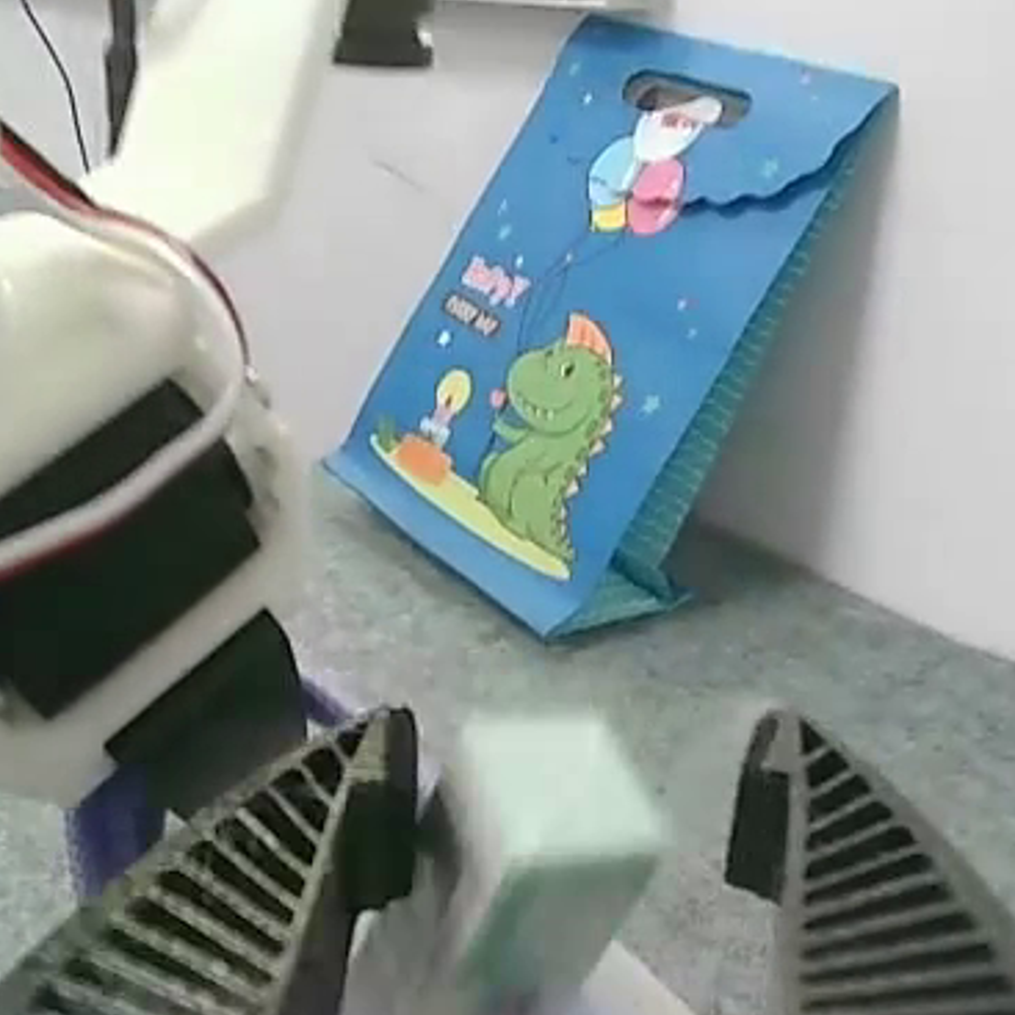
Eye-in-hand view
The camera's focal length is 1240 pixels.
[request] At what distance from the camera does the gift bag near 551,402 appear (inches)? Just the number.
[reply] 22.3
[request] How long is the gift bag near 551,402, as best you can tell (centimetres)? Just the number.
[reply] 26.8
